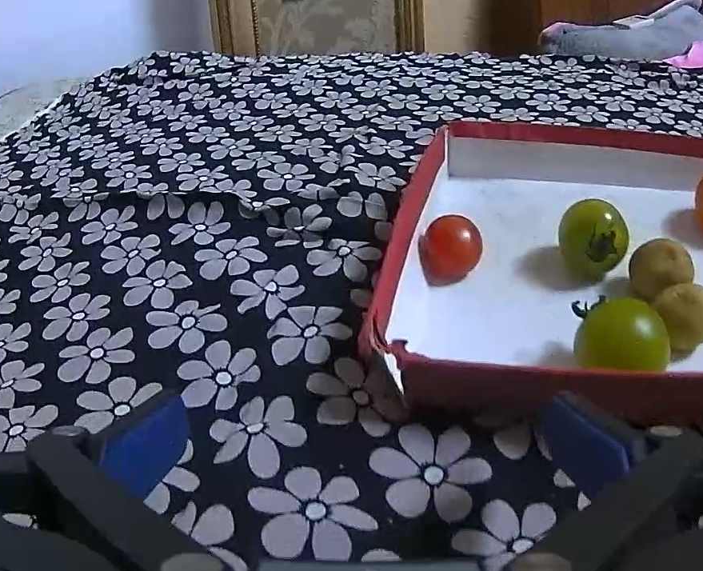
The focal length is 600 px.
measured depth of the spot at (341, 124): 45 centimeters
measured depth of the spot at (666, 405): 17 centimeters
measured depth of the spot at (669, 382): 16 centimeters
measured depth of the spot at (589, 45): 105 centimeters
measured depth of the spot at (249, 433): 20 centimeters
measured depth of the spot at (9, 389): 22 centimeters
